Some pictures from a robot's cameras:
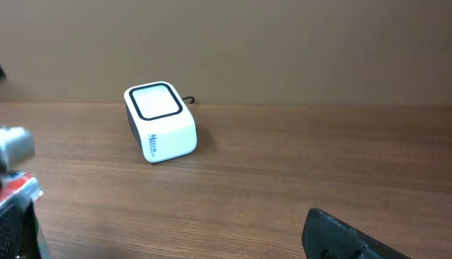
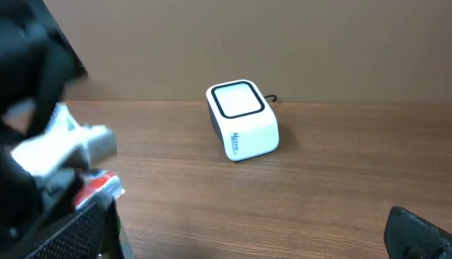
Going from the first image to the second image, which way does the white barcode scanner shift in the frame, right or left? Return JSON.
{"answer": "right"}
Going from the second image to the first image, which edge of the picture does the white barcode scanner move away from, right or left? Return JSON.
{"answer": "right"}
